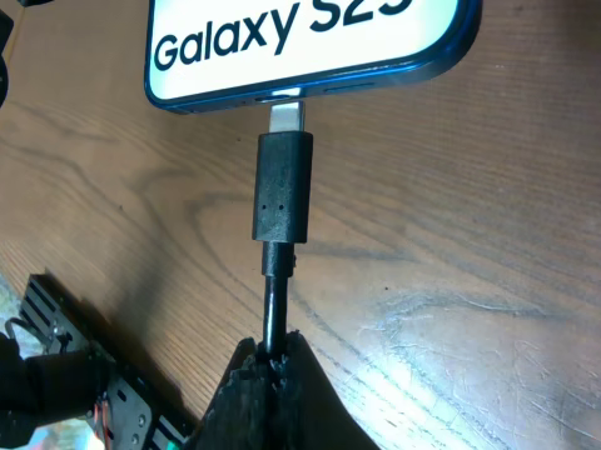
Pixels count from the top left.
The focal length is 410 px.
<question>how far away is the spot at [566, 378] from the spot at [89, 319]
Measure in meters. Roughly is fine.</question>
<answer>0.43 m.</answer>
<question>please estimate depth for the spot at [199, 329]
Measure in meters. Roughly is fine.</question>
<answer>0.35 m.</answer>
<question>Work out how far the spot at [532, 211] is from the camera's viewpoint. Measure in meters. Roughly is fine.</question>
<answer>0.24 m.</answer>
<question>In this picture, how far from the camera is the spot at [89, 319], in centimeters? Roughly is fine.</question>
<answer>43 cm.</answer>
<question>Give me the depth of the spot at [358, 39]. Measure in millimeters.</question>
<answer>78 mm.</answer>
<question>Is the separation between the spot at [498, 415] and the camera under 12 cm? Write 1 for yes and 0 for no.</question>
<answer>0</answer>
